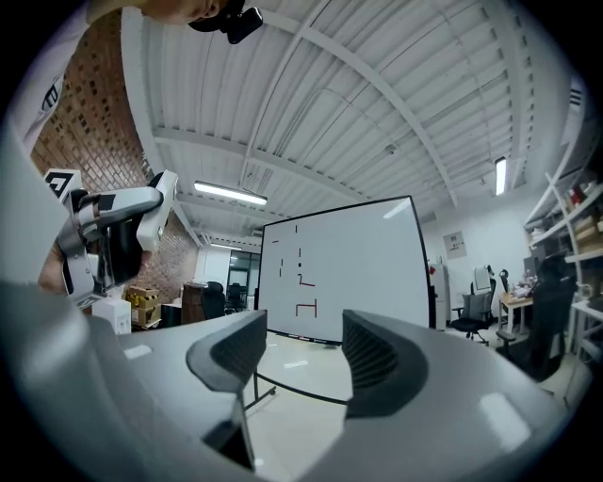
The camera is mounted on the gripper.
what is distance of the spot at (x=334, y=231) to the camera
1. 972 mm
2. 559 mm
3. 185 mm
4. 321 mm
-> 1. 972 mm
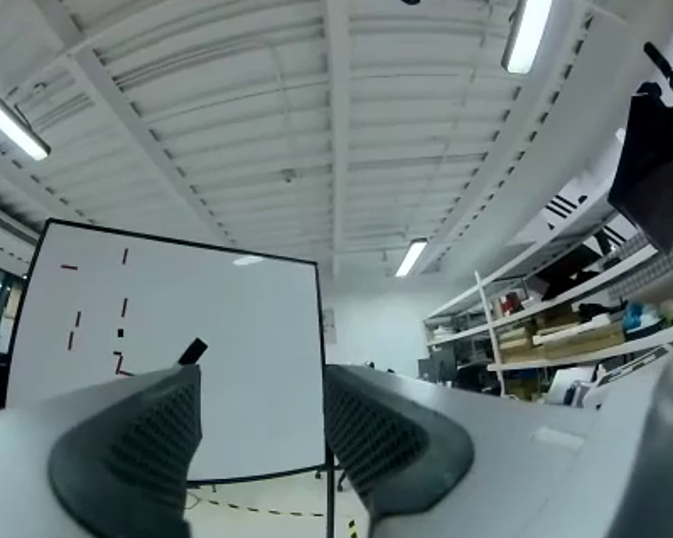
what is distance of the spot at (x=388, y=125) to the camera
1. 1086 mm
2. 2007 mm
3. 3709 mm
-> 2. 2007 mm
